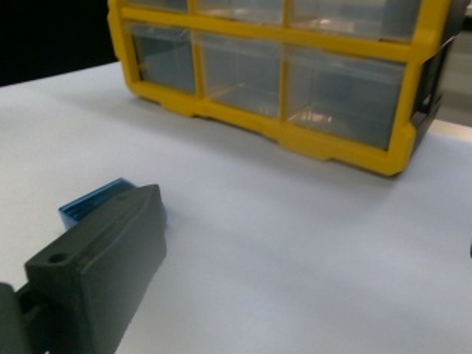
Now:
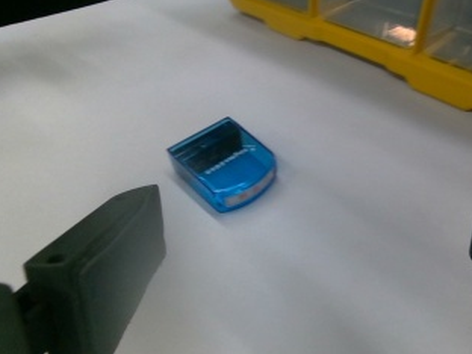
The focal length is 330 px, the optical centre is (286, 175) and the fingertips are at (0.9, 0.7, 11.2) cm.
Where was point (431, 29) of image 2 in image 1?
[291, 103]
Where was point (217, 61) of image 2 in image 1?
[113, 136]
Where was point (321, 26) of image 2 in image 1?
[208, 105]
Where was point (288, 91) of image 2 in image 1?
[180, 157]
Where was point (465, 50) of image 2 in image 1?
[319, 118]
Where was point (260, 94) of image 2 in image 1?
[154, 160]
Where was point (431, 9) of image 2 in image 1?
[287, 89]
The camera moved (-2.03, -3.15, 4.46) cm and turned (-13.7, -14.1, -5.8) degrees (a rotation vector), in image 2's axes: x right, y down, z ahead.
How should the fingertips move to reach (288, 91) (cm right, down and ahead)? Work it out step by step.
Same point in image 1: (180, 157)
Lens distortion: small
Corrected for the turn = (180, 157) rotated by (13.7, 14.1, 5.8) degrees = (268, 71)
Parallax in x = 268 - 288 = -20 px
Pixels from centre = 268 - 286 = -18 px
Depth = (focal length × move right - pixels from centre × move ahead) / parallax = (330 × (-2.03) - (-18) × 4.46) / (-20) = (-669.9 - (-80.28)) / (-20) = -589.62 / (-20) = 29.5 cm
Right of the camera = (x - centre x) × depth / focal length = (288 - 286) × 29.5 / 330 = 0.2 cm
Down from the camera = (y - centre y) × depth / focal length = (91 - 175) × 29.5 / 330 = -7.5 cm
From the fingertips = (right, down, depth) - fingertips = (0.2, -7.5, 29.5) - (0.9, 0.7, 11.2) = (-0.7, -8.2, 18.3) cm
Would the fingertips close on that exact spot? no
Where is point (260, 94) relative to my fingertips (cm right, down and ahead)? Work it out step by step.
Same point in image 1: (154, 160)
Lens distortion: small
Corrected for the turn = (154, 160) rotated by (13.7, 14.1, 5.8) degrees = (244, 73)
Parallax in y = 73 - 94 = -21 px
Pixels from centre = 73 - 175 = -102 px
Depth = (focal length × move down - pixels from centre × move ahead) / parallax = (330 × (-3.15) - (-102) × 4.46) / (-21) = (-1039.5 - (-454.92)) / (-21) = -584.58 / (-21) = 27.8 cm
Right of the camera = (x - centre x) × depth / focal length = (260 - 286) × 27.8 / 330 = -2.2 cm
Down from the camera = (y - centre y) × depth / focal length = (94 - 175) × 27.8 / 330 = -6.8 cm
From the fingertips = (right, down, depth) - fingertips = (-2.2, -6.8, 27.8) - (0.9, 0.7, 11.2) = (-3.1, -7.5, 16.6) cm
Would the fingertips close on that exact spot? no
